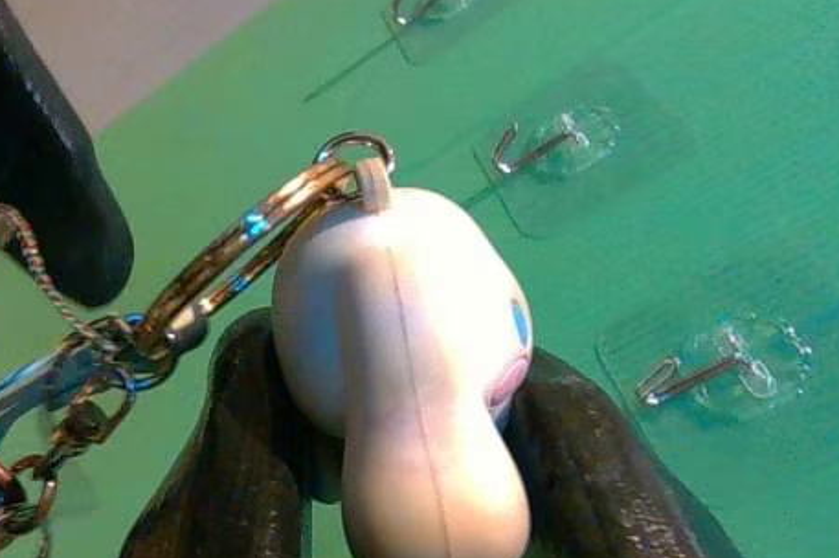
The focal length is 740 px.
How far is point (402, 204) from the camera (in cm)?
7.3
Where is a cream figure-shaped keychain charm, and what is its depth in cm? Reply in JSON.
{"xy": [402, 318], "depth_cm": 6.7}
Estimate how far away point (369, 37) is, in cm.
33.6
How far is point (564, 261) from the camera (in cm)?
23.2
